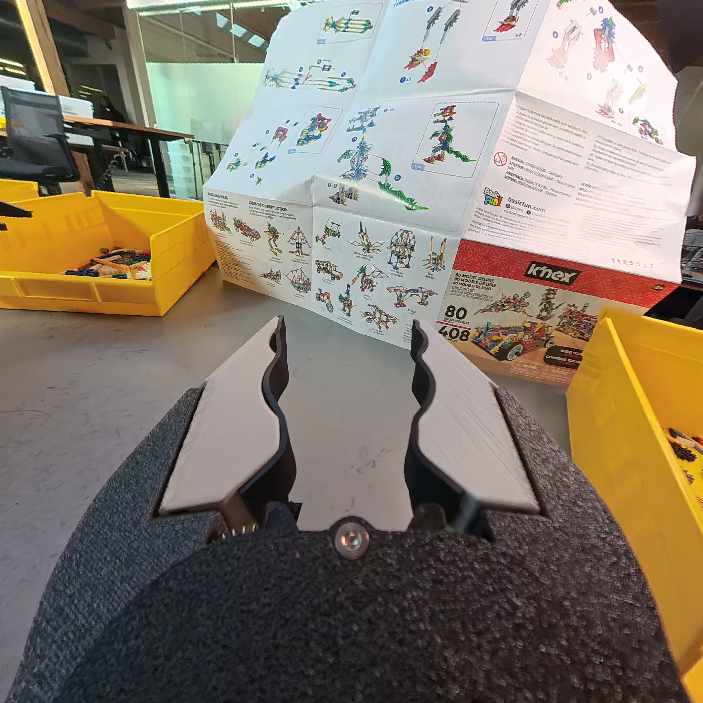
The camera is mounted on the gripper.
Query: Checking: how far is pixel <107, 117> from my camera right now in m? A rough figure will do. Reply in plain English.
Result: Roughly 4.48m from the viewpoint.
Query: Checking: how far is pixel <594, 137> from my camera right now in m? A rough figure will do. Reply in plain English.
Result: Roughly 0.29m from the viewpoint.
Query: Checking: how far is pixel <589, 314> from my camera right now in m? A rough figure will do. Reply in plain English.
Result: Roughly 0.30m from the viewpoint.
